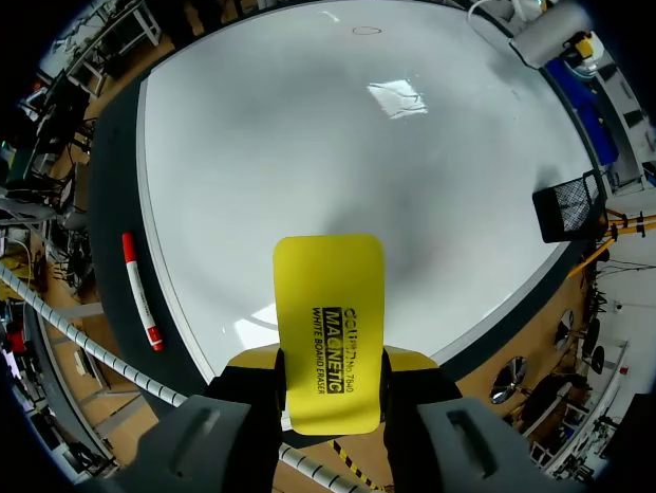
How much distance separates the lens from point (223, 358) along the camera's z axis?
18.4cm

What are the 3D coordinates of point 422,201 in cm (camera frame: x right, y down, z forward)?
(8.9, -4.3, 19.6)

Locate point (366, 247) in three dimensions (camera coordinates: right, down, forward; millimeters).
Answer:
(16, 0, 93)

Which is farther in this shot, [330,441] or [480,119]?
[480,119]

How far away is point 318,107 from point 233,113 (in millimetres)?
94

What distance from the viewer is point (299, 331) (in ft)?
0.288

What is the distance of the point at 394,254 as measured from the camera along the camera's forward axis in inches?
7.59

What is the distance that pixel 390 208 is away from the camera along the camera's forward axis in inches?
7.69

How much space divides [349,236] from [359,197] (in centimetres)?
11.2

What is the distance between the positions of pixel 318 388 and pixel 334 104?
245 mm

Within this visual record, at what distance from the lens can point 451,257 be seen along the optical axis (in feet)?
0.635

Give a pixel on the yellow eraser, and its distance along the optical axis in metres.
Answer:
(328, 311), 0.088 metres

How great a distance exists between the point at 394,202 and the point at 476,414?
18.1 cm

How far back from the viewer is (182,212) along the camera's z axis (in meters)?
0.192

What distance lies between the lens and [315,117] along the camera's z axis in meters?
0.201

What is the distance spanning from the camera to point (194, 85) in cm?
20.4
